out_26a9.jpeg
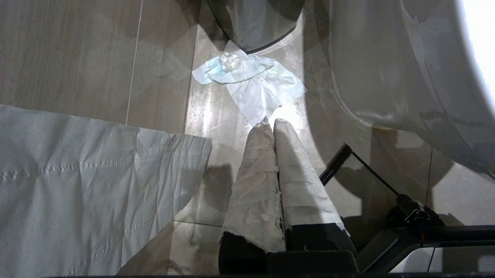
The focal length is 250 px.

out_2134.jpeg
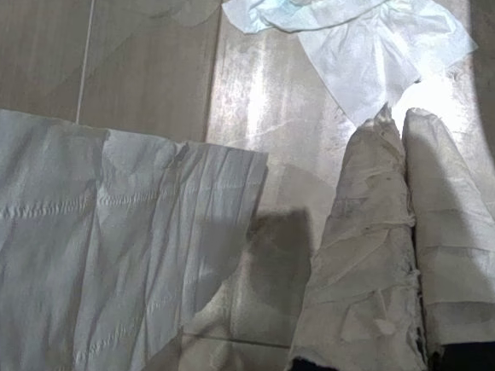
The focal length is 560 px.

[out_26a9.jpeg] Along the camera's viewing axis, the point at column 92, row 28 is 266 millimeters out.
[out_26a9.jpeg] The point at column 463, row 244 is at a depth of 373 millimeters.
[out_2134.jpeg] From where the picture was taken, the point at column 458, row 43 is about 599 millimeters away.
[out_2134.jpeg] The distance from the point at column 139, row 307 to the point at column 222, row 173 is 128 millimeters.
